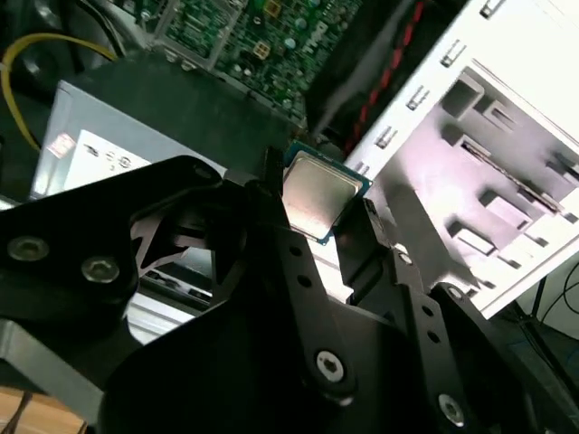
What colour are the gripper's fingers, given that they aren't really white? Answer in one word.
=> Black
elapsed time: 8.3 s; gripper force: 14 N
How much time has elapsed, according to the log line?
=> 8.3 seconds
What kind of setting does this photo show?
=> It shows the inside of an open computer case with electronic parts and cables.
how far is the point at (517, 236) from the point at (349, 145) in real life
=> 32.3 cm
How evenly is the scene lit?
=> The lighting is uneven, with very bright areas on the right and deep shadows elsewhere.
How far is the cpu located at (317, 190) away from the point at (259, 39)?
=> 19.7 cm
